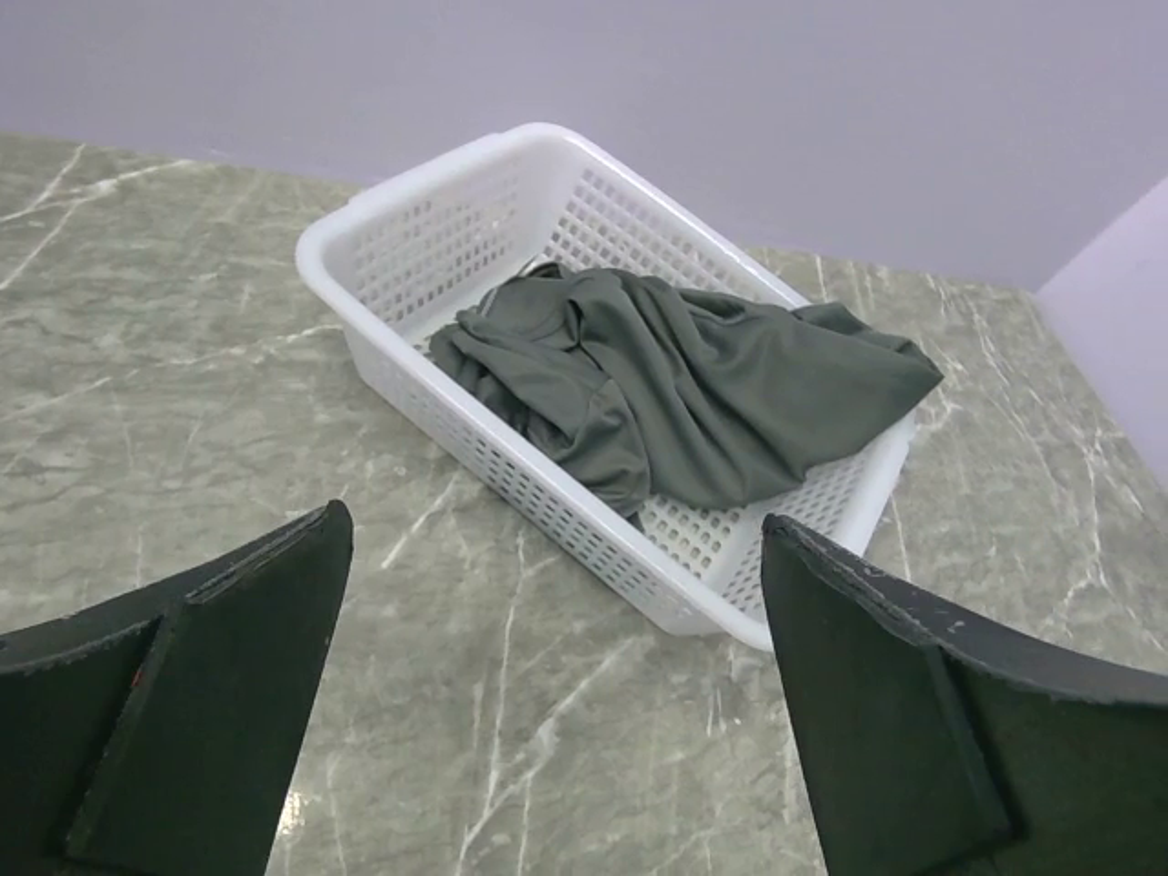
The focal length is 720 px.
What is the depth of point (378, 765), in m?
0.351
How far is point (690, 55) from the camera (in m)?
0.555
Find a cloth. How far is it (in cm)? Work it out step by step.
Location: (703, 400)
Opposite edges: (664, 494), (697, 290)
Span in pixels = sqrt((697 - 664)^2 + (494 - 290)^2) = 207 px
Real span: about 15.1 cm
Depth = focal length * real span / span in pixels = 720 * 15.1 / 207 = 52.5 cm
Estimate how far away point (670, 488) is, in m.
0.478
